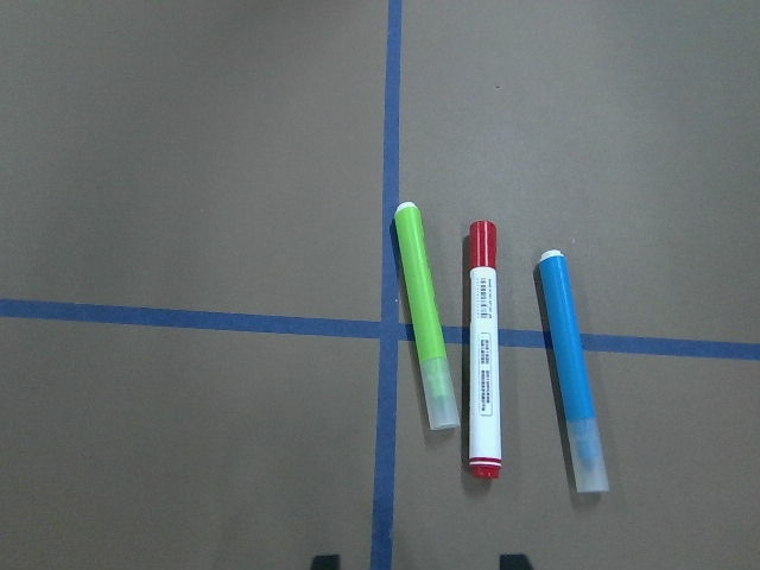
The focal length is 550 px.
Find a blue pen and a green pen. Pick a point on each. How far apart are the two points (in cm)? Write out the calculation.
Blue pen: at (589, 469), depth ≈ 27.1 cm
Green pen: at (429, 335), depth ≈ 29.4 cm
Gap in the image plane ≈ 10.0 cm
Depth gap = 29.4 - 27.1 = 2.3 cm
Total distance = √(gap in the image plane² + depth gap²) = √(10.0² + 2.3²) = 10.3 cm
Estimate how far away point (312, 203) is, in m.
0.336
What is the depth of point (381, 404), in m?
0.289
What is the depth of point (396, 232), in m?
0.332
